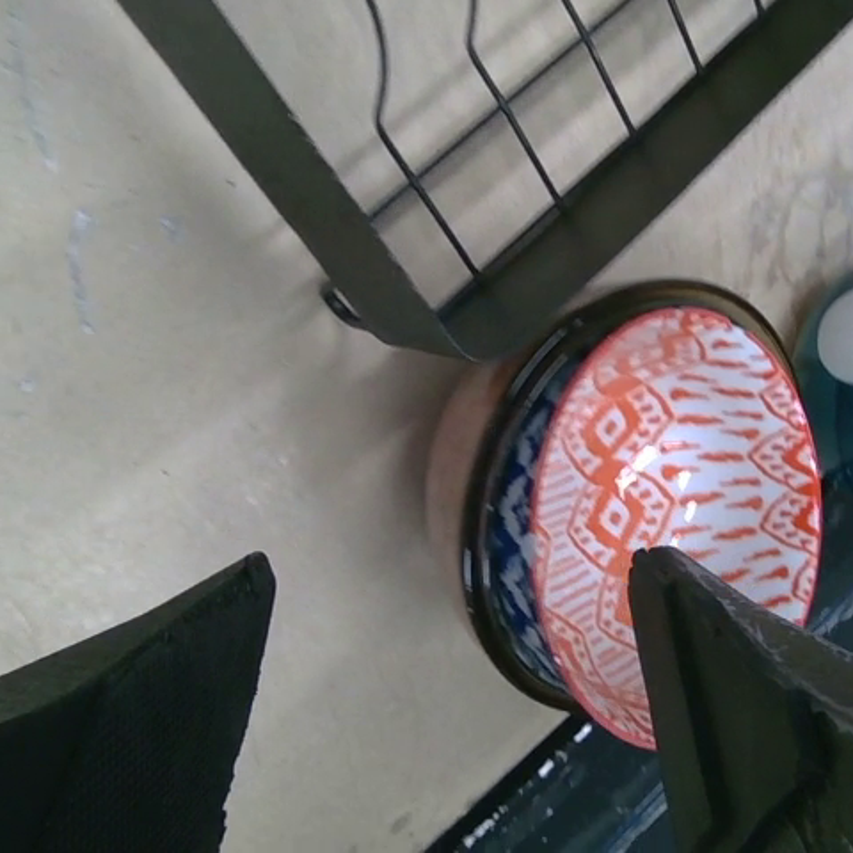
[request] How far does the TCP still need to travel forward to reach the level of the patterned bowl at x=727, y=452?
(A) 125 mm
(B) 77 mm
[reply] B
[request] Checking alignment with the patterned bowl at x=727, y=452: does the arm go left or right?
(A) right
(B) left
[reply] A
